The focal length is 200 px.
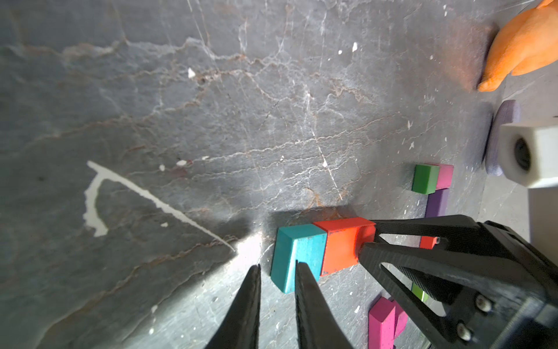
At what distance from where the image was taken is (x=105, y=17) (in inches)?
2.47

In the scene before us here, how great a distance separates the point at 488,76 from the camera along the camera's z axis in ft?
1.058

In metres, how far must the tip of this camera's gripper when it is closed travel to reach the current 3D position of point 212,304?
0.038

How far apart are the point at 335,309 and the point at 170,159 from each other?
17.7 centimetres

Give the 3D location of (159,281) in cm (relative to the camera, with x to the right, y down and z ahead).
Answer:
(-5.1, 4.6, 8.4)

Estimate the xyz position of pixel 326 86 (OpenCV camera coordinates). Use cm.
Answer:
(3.0, -4.8, 12.4)

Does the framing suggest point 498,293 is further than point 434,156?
No

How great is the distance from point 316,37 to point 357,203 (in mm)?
121

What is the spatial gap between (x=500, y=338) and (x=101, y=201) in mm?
191

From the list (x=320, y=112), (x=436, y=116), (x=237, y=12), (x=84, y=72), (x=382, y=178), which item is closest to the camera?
(x=84, y=72)

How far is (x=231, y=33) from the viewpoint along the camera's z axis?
0.086 meters

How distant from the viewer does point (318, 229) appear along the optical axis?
0.126m

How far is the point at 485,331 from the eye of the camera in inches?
4.07

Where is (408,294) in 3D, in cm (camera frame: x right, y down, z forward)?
(8.5, 7.7, 12.6)

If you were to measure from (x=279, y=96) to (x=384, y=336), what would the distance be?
25.5cm

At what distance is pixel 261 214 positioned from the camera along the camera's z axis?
0.109m

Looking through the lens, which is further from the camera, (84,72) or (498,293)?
(498,293)

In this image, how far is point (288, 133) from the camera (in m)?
0.112

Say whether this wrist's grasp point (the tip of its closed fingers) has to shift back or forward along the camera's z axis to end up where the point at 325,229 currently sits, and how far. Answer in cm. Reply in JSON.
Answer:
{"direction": "forward", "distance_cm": 3.1}

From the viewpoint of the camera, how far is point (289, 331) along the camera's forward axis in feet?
0.453

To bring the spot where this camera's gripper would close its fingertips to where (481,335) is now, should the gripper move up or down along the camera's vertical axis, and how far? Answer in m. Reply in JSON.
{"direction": "down", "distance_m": 0.034}

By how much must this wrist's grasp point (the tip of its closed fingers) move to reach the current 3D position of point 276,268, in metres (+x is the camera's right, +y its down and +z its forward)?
(-0.001, 0.005, 0.019)

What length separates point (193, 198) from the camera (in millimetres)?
87

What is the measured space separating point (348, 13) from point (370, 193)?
13.1cm

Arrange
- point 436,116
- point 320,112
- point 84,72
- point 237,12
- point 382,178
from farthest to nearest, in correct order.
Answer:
point 436,116, point 382,178, point 320,112, point 237,12, point 84,72

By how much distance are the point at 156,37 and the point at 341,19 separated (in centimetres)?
10.8

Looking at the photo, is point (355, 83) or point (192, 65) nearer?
point (192, 65)
